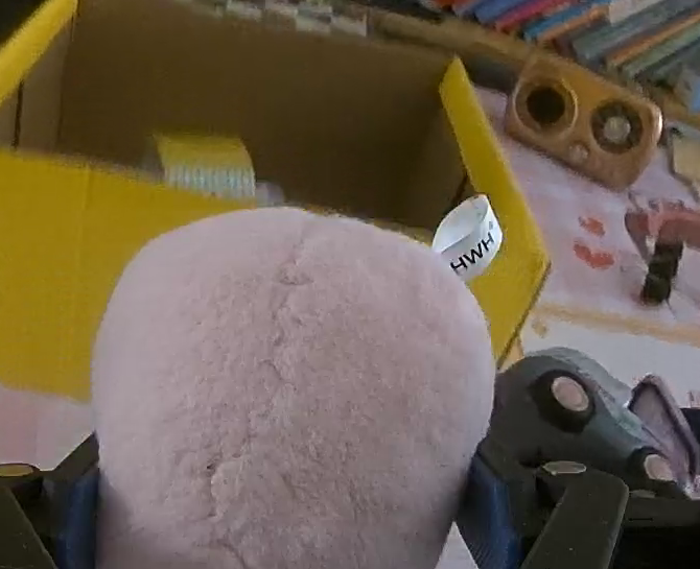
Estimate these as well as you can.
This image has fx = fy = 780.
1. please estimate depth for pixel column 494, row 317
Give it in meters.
I'd say 0.301 meters.
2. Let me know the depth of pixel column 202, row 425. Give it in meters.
Estimated at 0.102 meters.
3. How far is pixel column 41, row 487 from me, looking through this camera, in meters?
0.097 meters.
